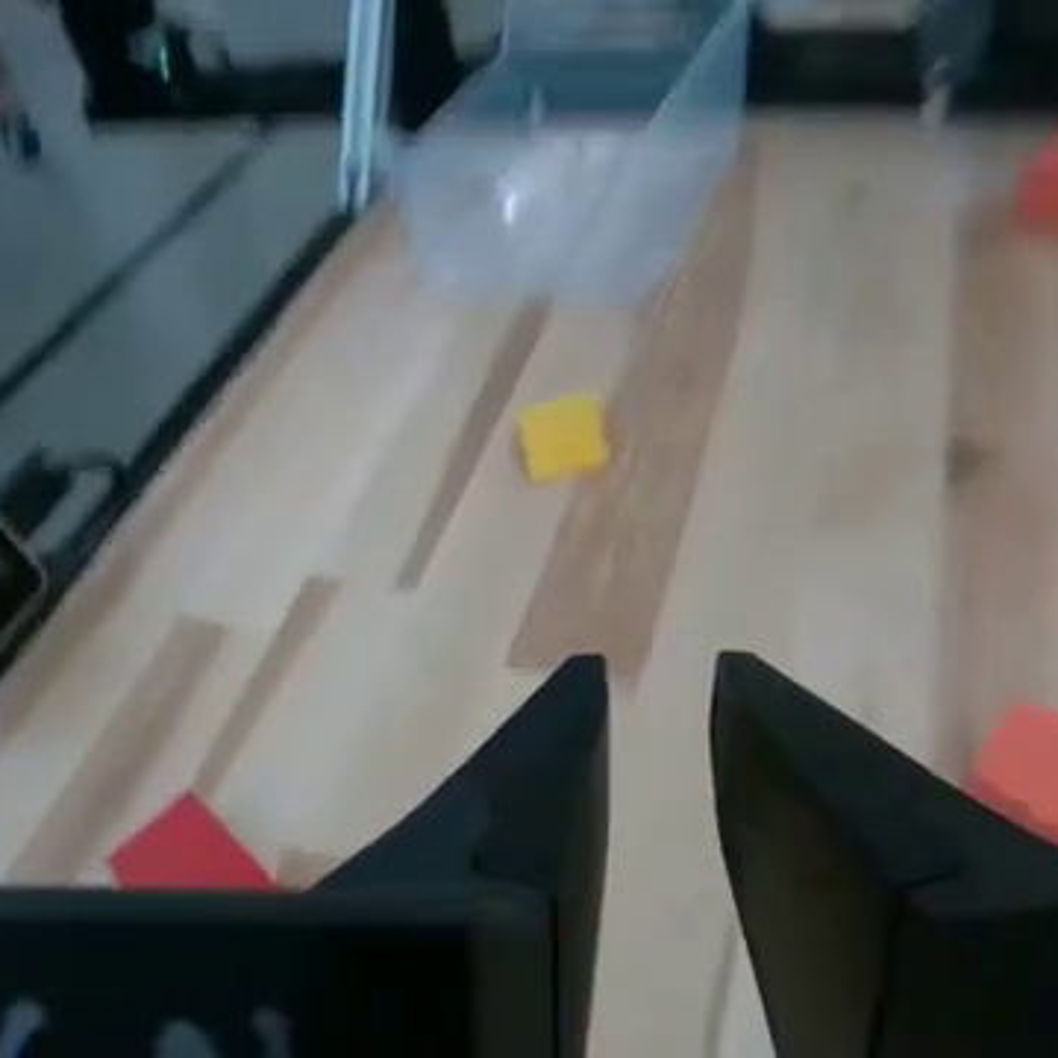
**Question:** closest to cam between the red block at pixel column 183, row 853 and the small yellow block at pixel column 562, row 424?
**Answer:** Pretty sure it's the red block.

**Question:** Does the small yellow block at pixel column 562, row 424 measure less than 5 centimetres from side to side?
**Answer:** yes

